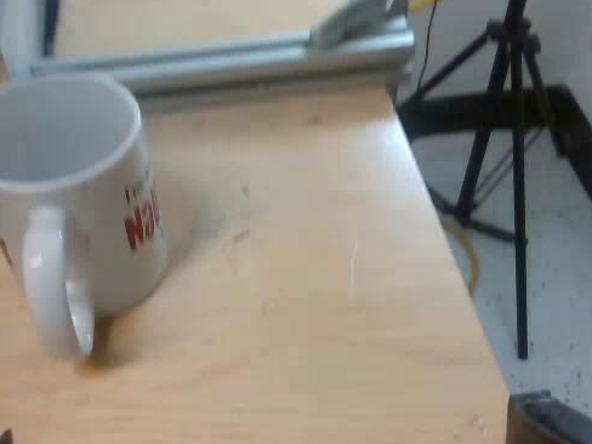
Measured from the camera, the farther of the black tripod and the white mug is the black tripod.
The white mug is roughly three inches across.
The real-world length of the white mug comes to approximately five inches.
